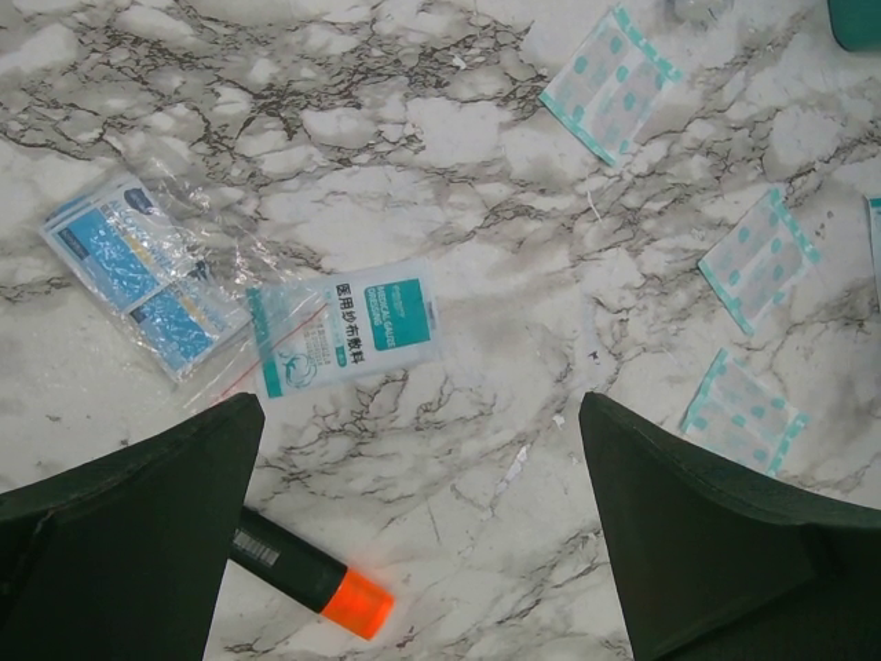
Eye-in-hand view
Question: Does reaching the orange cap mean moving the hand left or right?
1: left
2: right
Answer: 1: left

